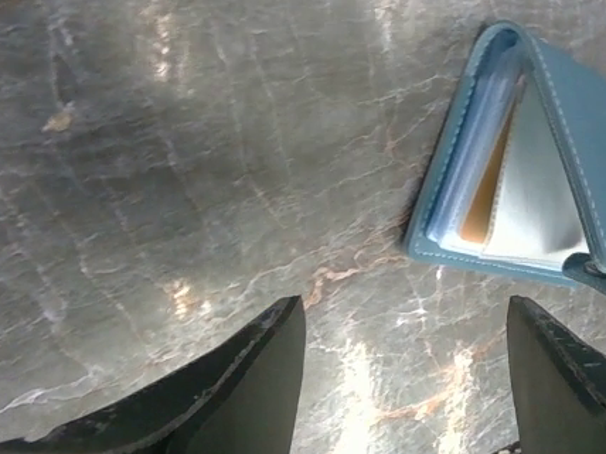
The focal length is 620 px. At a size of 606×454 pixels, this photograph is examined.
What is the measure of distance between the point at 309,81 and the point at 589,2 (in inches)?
4.25

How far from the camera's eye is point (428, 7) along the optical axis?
0.539 ft

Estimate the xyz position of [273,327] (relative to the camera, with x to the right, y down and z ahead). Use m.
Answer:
(-0.005, 0.020, 0.122)

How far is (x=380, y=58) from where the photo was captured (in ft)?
0.535

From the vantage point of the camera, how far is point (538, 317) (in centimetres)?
11.8

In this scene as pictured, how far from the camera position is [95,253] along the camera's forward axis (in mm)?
147

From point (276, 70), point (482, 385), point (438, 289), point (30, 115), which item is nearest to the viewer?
point (30, 115)

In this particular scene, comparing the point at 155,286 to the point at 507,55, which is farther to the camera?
the point at 507,55

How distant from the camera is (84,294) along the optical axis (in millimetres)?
150

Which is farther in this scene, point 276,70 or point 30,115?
point 276,70

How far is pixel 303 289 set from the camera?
7.05 inches

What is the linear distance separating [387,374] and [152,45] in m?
0.130

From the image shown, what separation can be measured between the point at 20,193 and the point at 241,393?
7.0 centimetres

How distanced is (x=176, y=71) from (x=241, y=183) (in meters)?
0.031

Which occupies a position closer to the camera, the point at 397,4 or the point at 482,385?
the point at 397,4

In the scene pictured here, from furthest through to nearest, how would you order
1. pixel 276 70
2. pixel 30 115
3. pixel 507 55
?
pixel 507 55 → pixel 276 70 → pixel 30 115

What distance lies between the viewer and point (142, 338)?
160 millimetres

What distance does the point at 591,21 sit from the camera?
196 millimetres

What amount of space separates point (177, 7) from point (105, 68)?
2.0 cm

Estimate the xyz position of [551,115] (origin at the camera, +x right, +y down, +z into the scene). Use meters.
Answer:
(0.066, -0.030, 0.157)

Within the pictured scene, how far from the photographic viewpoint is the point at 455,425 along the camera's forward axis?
24.2 centimetres

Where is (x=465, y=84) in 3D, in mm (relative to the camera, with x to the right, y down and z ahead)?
(49, -43, 179)

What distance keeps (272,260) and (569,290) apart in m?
0.147
